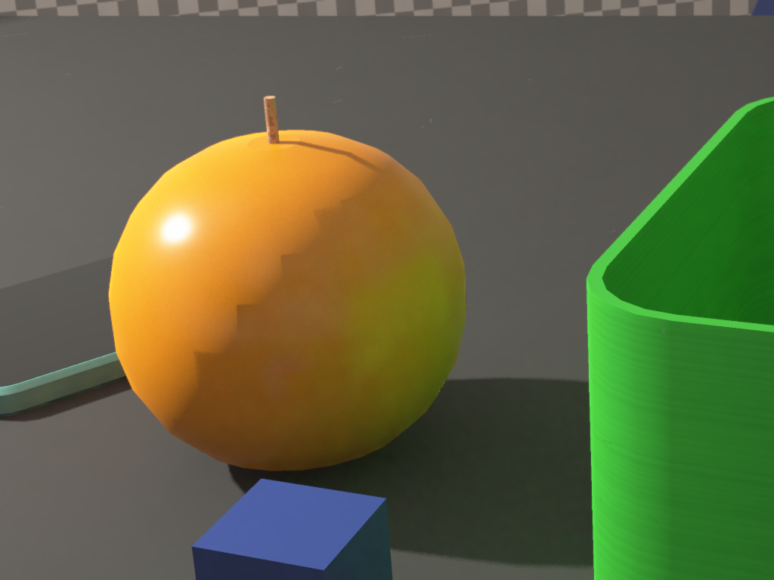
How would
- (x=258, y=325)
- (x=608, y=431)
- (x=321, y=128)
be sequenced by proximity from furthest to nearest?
(x=321, y=128) > (x=258, y=325) > (x=608, y=431)

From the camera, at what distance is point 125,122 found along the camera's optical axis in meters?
0.671

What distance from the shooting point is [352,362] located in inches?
13.54

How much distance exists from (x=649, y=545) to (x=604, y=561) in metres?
0.015

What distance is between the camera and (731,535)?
0.926ft

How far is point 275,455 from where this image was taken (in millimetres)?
356

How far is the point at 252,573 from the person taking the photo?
0.296 m

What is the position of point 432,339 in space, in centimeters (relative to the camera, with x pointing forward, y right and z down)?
(35.6, 1.0, 1.1)

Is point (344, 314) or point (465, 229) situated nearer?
point (344, 314)

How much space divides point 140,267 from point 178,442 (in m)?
0.062

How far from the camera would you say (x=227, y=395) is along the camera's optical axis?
0.345 metres

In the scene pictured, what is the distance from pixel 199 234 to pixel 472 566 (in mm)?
88

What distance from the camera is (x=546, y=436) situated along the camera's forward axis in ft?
1.274

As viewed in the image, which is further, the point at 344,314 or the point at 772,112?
the point at 772,112

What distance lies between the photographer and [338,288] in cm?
34.0

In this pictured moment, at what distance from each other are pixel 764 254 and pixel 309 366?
0.125 m

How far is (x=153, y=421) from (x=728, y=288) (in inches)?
5.63

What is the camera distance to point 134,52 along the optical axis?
78.6 centimetres

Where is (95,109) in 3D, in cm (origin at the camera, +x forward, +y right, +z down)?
(69.3, -12.2, -7.5)

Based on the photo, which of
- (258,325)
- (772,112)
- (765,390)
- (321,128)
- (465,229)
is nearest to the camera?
(765,390)

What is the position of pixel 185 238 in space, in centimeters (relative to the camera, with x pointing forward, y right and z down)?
(34.6, -4.2, -1.1)

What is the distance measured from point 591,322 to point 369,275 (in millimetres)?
67
